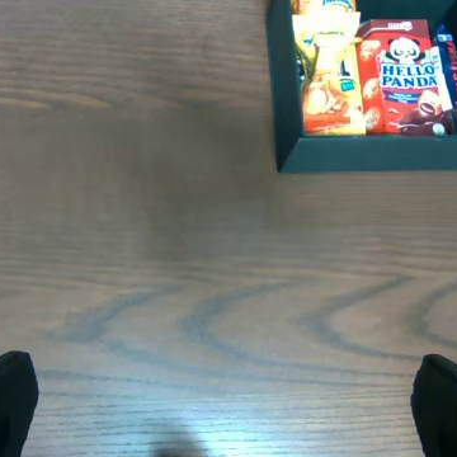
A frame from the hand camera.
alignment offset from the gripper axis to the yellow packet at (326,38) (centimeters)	right by 9.7, then up by 6.3
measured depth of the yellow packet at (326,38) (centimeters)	37.4
